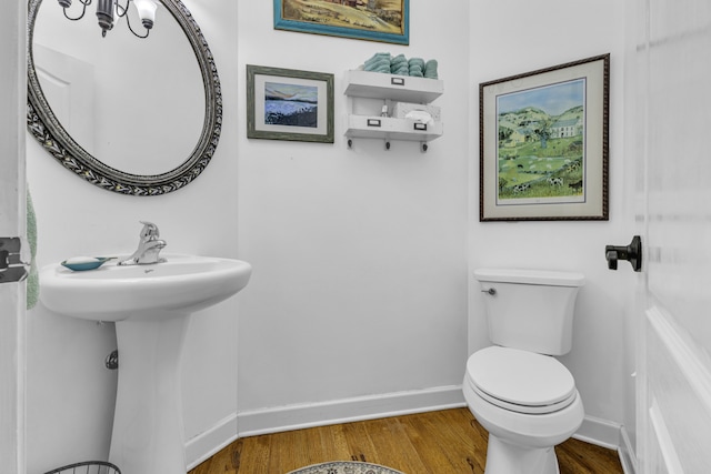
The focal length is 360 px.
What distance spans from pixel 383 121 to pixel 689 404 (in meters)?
1.57

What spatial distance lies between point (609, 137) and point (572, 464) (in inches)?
56.1

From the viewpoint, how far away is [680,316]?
37 cm

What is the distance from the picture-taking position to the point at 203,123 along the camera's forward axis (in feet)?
5.05

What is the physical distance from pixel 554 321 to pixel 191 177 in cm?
168

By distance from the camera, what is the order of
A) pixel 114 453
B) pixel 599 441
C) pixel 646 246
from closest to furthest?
pixel 646 246
pixel 114 453
pixel 599 441

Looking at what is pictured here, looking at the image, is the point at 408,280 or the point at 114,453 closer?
the point at 114,453

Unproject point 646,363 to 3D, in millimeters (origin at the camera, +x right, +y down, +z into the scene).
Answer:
(483, 211, 591)

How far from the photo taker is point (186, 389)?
1.48 metres

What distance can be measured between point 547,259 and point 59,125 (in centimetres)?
203

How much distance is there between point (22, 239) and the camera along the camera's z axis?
13.2 inches

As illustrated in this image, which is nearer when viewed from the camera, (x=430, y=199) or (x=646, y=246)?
(x=646, y=246)

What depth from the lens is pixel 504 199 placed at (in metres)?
1.86

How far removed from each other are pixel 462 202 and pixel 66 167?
1742 millimetres

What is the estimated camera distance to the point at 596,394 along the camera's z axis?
1.66 m

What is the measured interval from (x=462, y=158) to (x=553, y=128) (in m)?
0.45

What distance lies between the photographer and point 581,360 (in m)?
1.69

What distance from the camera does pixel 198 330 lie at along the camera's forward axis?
60.0 inches

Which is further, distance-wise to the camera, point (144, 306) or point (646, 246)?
point (144, 306)

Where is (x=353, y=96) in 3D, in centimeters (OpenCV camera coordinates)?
(-1, -72, 181)

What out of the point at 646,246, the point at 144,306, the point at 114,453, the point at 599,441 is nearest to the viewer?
the point at 646,246

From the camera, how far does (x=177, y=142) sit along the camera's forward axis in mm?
1453

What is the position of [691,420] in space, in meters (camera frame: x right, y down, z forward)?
(0.31, 0.17, 0.33)
